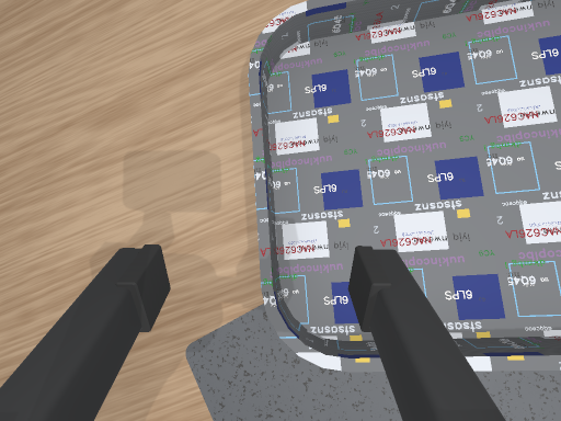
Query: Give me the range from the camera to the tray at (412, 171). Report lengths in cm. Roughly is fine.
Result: I'd say 20 cm.
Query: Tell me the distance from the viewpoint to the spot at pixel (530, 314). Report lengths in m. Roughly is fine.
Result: 0.18 m from the camera.
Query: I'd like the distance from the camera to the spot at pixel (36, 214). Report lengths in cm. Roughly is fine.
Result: It's 25 cm away.
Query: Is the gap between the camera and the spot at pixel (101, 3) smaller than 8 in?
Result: no
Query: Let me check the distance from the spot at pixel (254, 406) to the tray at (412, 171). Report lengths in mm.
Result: I get 208 mm.
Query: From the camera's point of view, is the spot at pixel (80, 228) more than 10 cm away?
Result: yes
